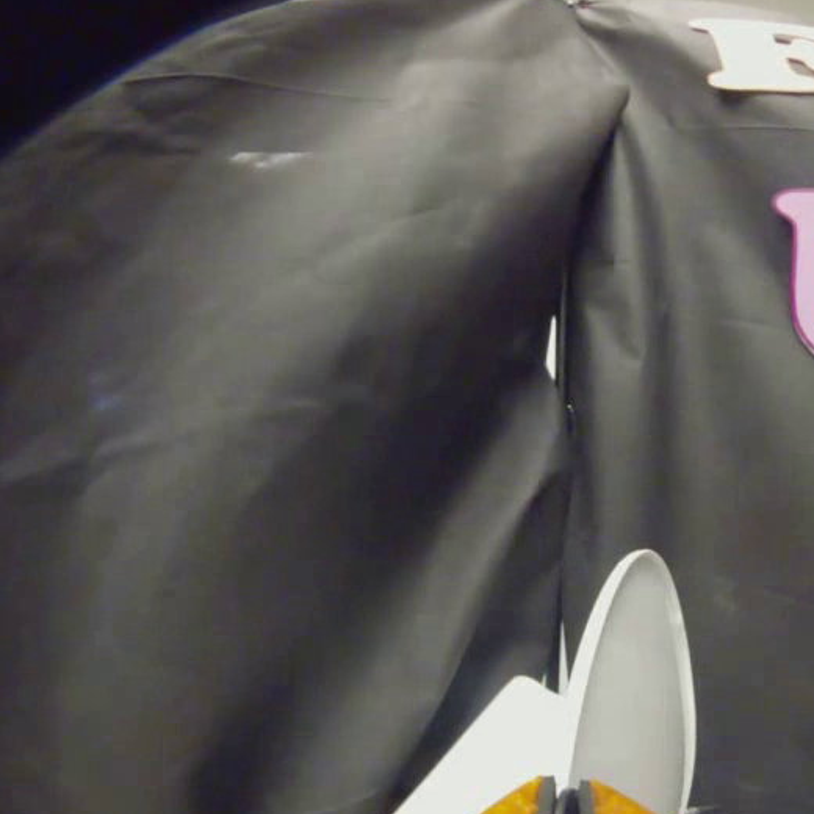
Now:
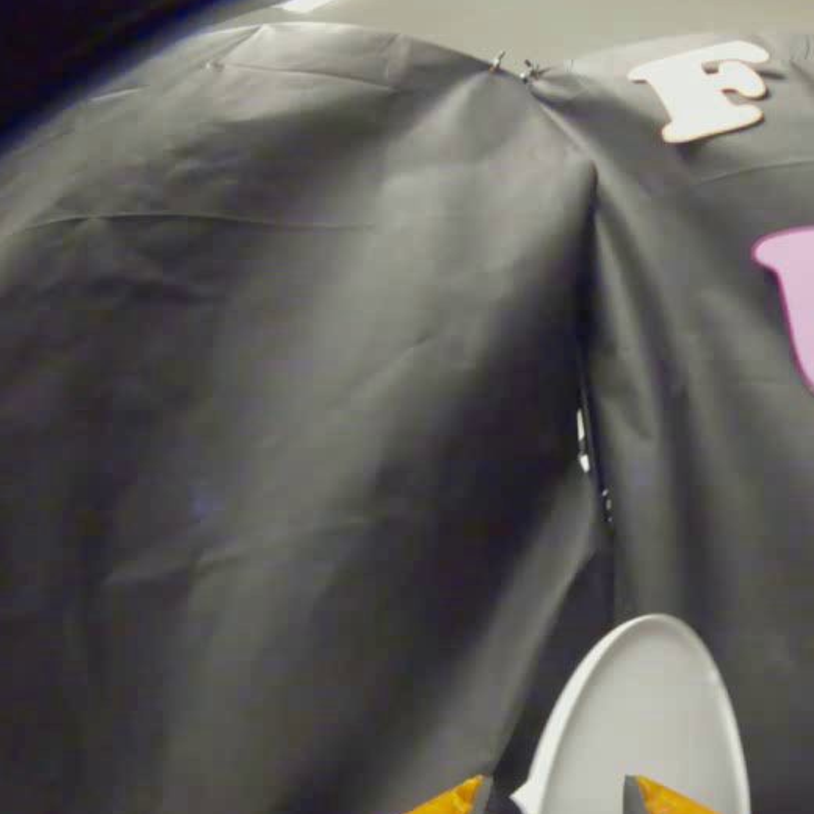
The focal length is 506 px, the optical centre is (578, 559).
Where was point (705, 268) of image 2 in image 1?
[714, 204]
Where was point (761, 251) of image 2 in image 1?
[783, 201]
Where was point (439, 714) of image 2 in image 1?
[373, 647]
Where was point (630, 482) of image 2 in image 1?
[606, 398]
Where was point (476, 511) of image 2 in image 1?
[438, 410]
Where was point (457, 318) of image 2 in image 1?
[461, 195]
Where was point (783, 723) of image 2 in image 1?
[715, 669]
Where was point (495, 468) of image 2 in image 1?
[465, 364]
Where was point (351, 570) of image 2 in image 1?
[291, 468]
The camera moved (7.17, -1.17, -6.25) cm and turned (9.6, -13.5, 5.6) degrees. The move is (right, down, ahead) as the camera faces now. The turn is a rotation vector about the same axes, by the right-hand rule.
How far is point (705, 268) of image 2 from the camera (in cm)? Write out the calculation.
In image 1: (714, 204)
Lens distortion: too large to triangulate
Depth by eye ≈ 56.5 cm
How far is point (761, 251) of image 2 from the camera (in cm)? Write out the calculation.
In image 1: (783, 201)
Lens distortion: too large to triangulate
Depth by eye ≈ 51.7 cm
